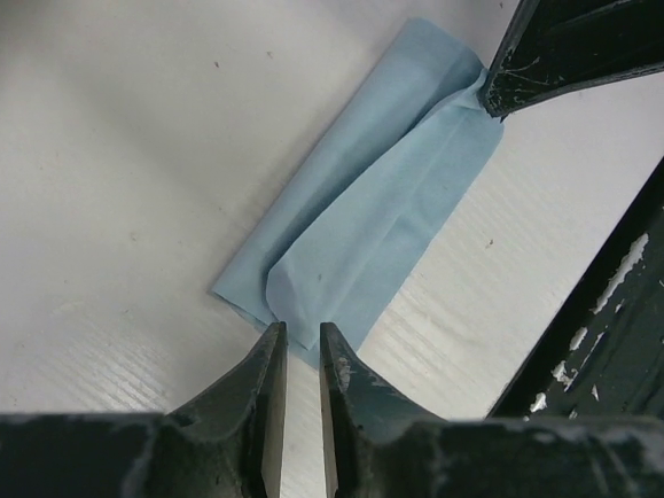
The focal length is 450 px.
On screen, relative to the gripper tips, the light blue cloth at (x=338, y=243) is higher.
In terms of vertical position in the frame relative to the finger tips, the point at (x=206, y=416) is further down.
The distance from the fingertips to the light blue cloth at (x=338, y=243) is 40 millimeters.
